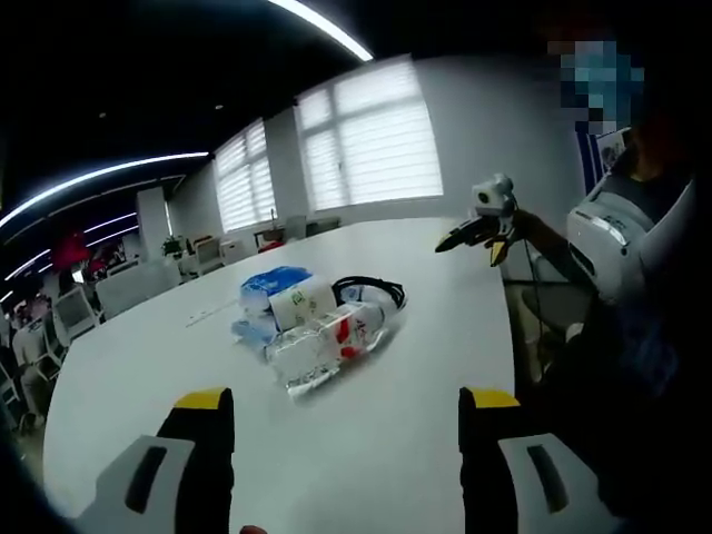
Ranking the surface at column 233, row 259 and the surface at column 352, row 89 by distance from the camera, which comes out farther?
surface at column 233, row 259
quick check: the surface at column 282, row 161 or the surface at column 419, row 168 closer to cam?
surface at column 419, row 168
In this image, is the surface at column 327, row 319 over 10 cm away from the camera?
Yes.
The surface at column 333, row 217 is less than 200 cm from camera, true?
No.
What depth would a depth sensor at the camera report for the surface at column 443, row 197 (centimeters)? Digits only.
212
